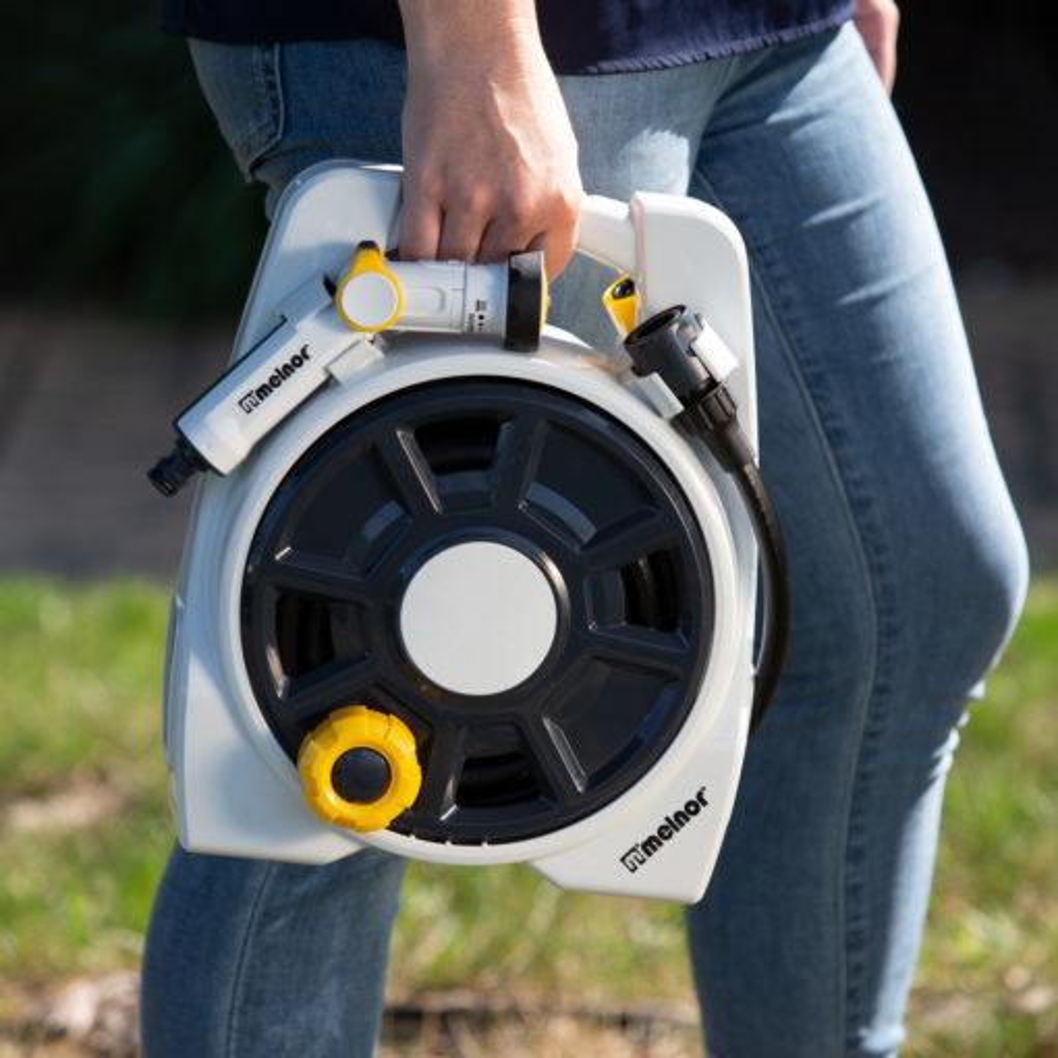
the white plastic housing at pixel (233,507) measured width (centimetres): 27.2
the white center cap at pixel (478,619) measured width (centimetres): 7.5
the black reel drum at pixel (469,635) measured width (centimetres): 22.4
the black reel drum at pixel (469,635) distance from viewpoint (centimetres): 132.4
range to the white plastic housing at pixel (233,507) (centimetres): 132.5
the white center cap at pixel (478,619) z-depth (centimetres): 132.3
